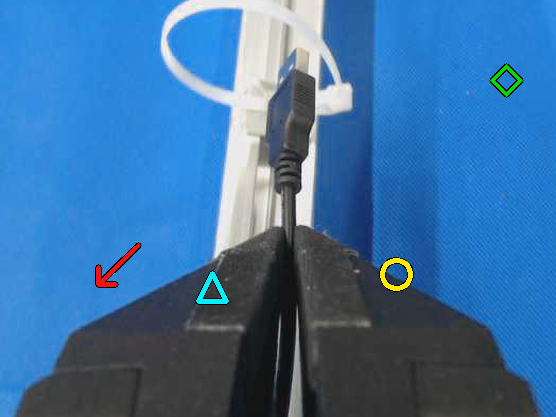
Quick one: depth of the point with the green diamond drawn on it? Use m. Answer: Roughly 0.278m
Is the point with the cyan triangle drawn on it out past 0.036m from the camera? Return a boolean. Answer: True
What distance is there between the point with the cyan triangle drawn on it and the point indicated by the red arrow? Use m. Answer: Roughly 0.154m
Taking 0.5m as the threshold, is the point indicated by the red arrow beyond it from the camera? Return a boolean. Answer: False
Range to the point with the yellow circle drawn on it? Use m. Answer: Roughly 0.236m
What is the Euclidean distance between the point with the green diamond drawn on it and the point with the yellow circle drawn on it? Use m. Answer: Roughly 0.100m
